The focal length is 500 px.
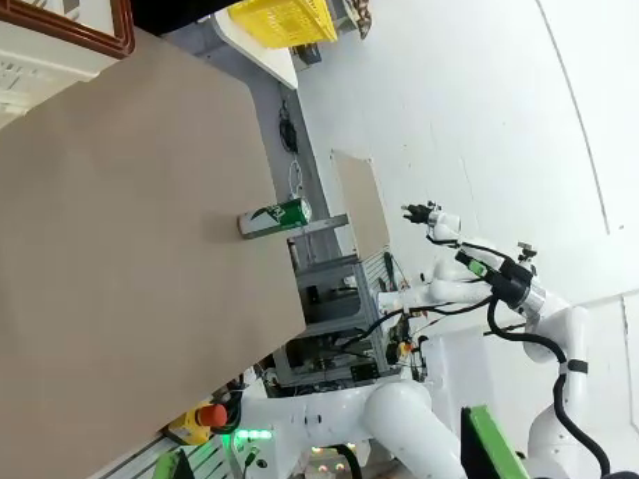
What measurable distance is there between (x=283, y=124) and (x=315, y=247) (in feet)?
4.01

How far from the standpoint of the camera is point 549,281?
4.01m

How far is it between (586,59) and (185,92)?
13.374 feet

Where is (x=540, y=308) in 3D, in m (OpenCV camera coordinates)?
(0.512, 0.151, 1.079)

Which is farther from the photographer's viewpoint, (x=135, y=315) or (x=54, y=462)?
(x=135, y=315)

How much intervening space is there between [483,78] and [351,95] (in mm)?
1236

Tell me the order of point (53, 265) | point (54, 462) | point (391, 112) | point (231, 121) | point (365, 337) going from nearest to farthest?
point (54, 462) → point (53, 265) → point (231, 121) → point (365, 337) → point (391, 112)

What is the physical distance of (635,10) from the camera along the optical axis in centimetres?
350.6

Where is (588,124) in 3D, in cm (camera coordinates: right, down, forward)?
(228.0, -100.1, 379.6)

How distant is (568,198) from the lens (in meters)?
3.91

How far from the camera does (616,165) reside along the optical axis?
3.72 meters

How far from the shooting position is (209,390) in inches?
27.77

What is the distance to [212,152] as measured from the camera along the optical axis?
89.4 cm

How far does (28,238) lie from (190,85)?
1.654 ft

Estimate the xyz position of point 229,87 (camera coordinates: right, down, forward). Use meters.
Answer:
(-0.191, -0.330, 1.040)

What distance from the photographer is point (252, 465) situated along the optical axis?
3.111 ft

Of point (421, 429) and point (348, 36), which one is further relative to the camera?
point (348, 36)

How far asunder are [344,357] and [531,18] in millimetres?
3333

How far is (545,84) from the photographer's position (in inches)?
154.43

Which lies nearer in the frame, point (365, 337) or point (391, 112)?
point (365, 337)

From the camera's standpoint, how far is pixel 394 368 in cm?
264.5

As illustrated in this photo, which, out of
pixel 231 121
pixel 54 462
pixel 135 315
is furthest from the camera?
pixel 231 121

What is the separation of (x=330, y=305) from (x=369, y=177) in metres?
0.94
